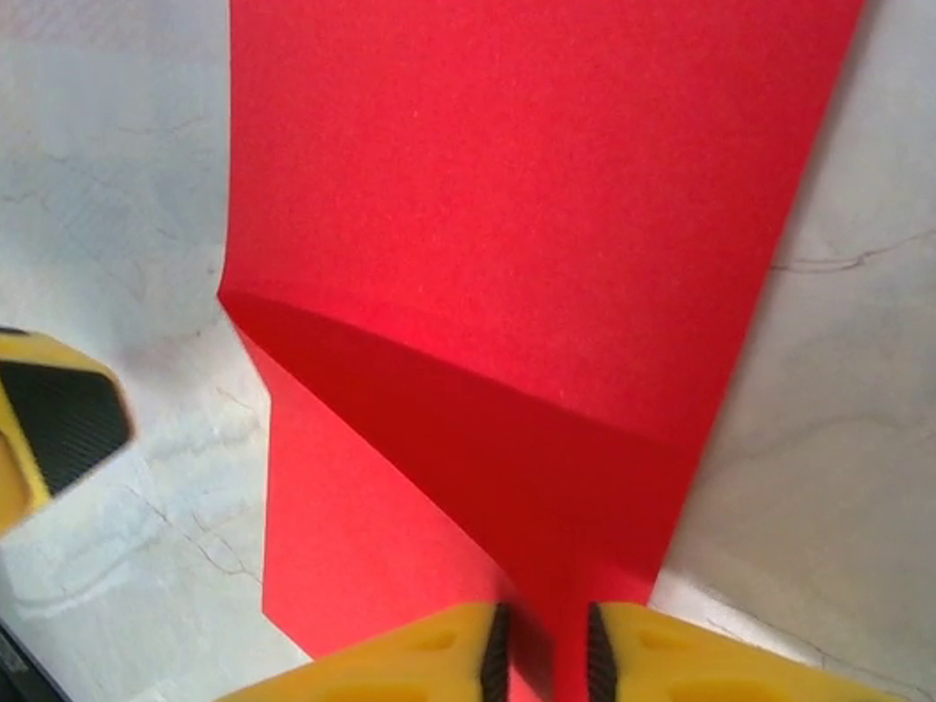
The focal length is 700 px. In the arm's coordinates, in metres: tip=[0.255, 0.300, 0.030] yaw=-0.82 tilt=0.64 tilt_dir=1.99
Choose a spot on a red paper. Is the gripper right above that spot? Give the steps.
Red paper: pixel (518, 160)
Going straight down, the gripper lands at: (620, 572)
Gap right in the picture ≈ -0.017 m
Gap up in the picture ≈ 0.062 m
Picture right, in the arm's axes = (cos(yaw), sin(yaw)) = (cos(-0.82), sin(-0.82)) = (0.682, -0.731)
Picture up, in the arm's axes = (-sin(yaw), cos(yaw)) = (0.731, 0.682)
Move = gap right × picture right + gap up × picture up = -0.017 × (0.682, -0.731) + 0.062 × (0.731, 0.682) = (0.034, 0.055) m
New position = tip + move = (0.255, 0.300) + (0.034, 0.055) = (0.289, 0.355) m
Length of the move = √(0.034² + 0.055²) = 0.065 m
Lined up (within 0.02 m)? 0.065 ≥ 0.02, so no
